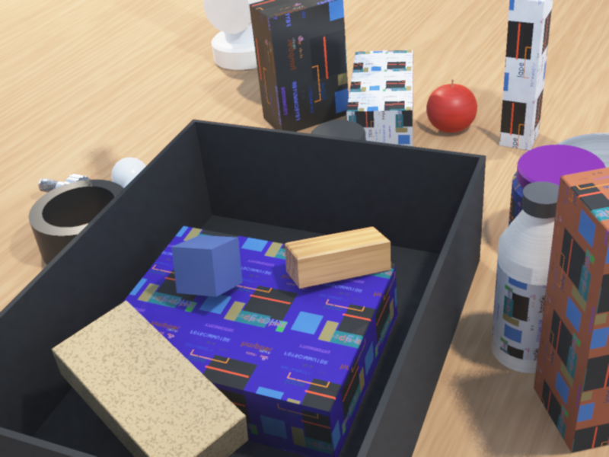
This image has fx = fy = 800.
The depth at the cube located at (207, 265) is 63.2 cm.
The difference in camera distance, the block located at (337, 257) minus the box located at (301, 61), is -32.2 cm.
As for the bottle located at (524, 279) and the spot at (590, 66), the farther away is the spot at (590, 66).
